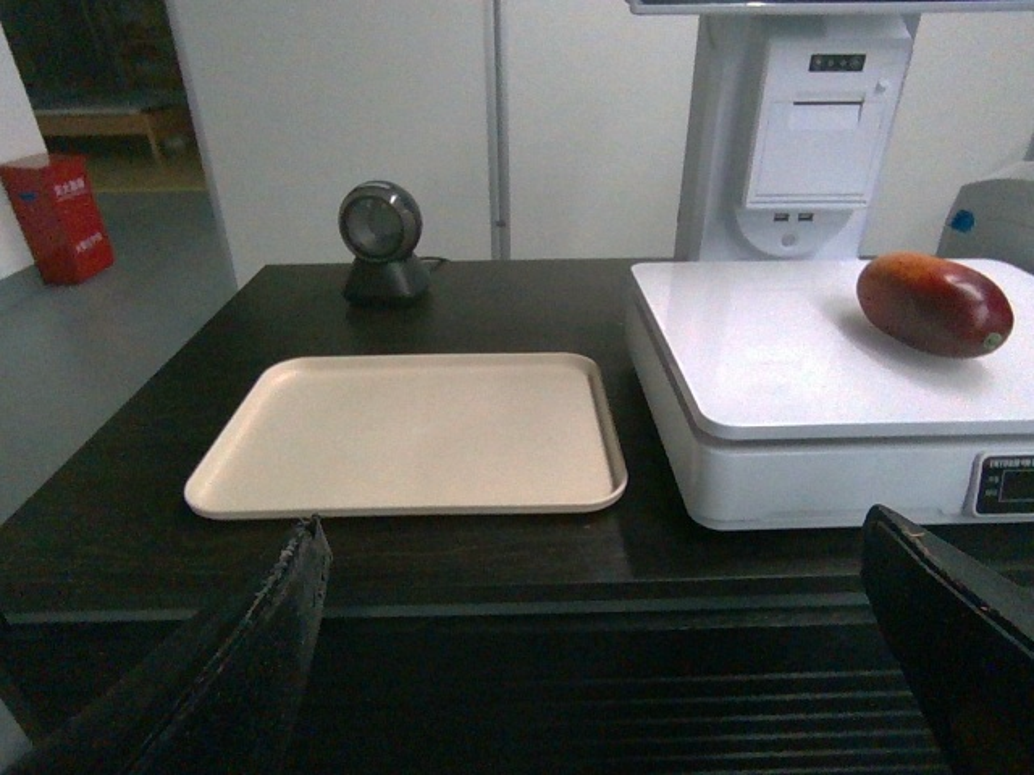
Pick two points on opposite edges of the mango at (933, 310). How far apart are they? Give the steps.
Real size: about 6.1 cm
Edge pixels: (921, 351), (948, 260)
Size in pixels = sqrt((948 - 921)^2 + (351 - 260)^2) = 95 px
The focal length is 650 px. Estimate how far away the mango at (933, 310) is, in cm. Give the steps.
Distance = focal length * real size / size in pixels = 650 * 6.1 / 95 = 41.7 cm
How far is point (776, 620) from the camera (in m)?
0.390
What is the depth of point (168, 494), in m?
0.451
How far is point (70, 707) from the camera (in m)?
0.398
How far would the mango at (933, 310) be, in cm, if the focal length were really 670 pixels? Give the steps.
Distance = focal length * real size / size in pixels = 670 * 6.1 / 95 = 43.0 cm
